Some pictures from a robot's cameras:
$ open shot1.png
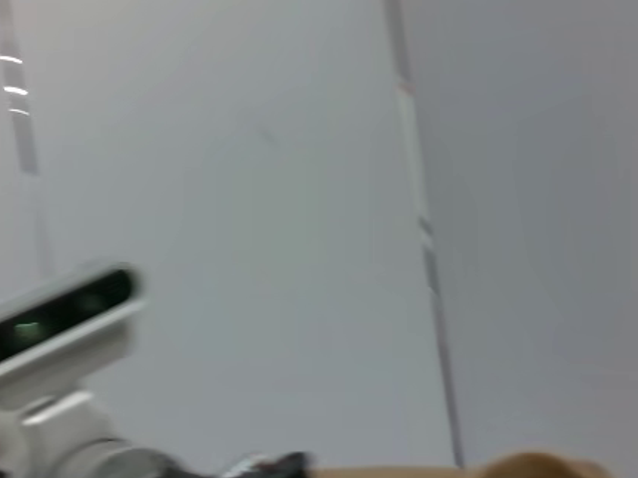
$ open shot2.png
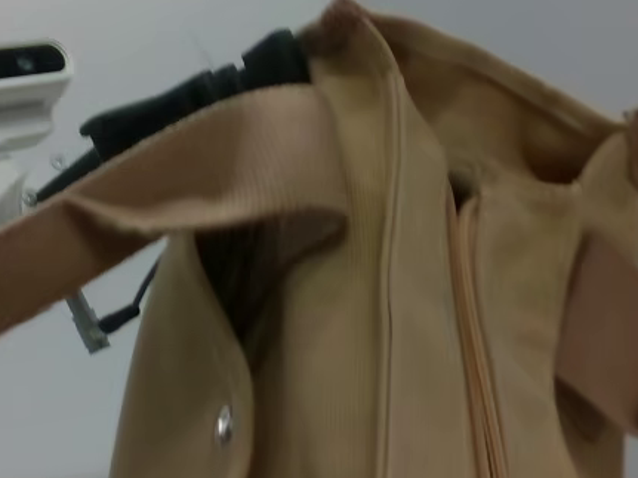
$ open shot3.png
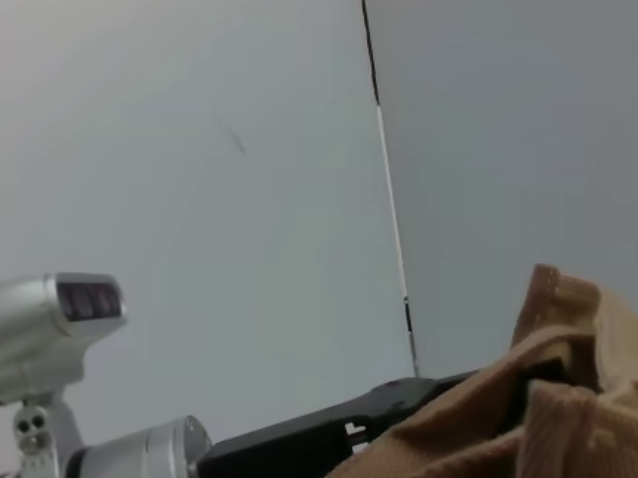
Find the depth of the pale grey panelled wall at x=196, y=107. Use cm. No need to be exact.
about 80 centimetres
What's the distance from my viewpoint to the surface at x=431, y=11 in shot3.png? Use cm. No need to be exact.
about 85 centimetres
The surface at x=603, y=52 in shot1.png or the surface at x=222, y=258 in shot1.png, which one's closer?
the surface at x=603, y=52 in shot1.png
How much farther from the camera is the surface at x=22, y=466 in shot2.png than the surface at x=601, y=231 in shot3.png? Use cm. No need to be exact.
14 centimetres
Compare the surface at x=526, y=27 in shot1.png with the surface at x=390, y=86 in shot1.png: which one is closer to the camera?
the surface at x=526, y=27 in shot1.png
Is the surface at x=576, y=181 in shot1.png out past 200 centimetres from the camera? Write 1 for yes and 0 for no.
0
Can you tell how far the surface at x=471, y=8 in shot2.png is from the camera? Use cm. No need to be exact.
about 83 centimetres
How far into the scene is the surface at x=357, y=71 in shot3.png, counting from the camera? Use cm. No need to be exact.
about 91 centimetres
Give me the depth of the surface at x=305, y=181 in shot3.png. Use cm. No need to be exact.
about 85 centimetres
